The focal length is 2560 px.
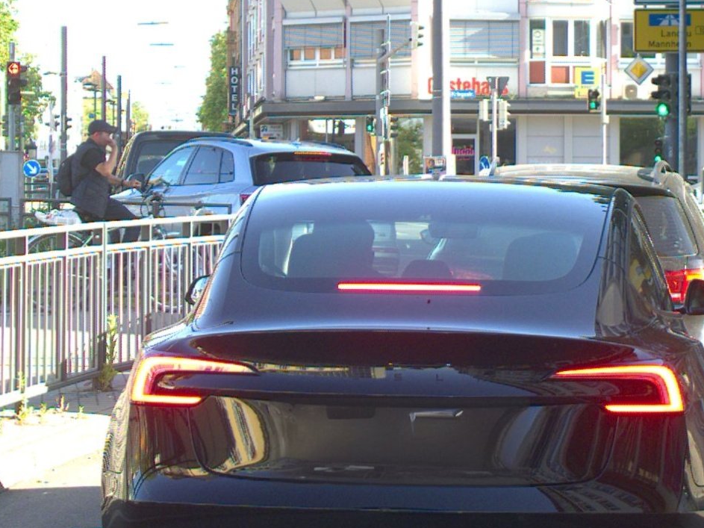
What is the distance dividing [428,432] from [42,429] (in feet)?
20.5

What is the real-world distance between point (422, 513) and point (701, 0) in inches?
1692

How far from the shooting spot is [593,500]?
271 inches

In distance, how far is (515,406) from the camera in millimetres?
6844

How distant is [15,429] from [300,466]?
6039 mm

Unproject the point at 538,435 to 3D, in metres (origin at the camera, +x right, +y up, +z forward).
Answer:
(0.50, -0.45, 6.86)

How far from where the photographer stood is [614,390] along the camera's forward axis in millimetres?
6970

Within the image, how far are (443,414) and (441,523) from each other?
0.95 feet

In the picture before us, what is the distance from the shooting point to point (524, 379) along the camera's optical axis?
22.4ft

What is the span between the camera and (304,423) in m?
6.93

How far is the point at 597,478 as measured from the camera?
22.4ft

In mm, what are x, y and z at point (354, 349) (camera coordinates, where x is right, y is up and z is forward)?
(6, -228, 6877)

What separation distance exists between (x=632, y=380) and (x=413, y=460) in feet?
2.07

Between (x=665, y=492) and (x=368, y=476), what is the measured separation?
0.79 m

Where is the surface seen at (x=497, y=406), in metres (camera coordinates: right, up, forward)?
(0.39, -0.38, 6.87)

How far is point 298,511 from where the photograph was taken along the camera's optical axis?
694 centimetres

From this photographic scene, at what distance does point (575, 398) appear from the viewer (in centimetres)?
680

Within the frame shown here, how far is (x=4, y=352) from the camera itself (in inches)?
494
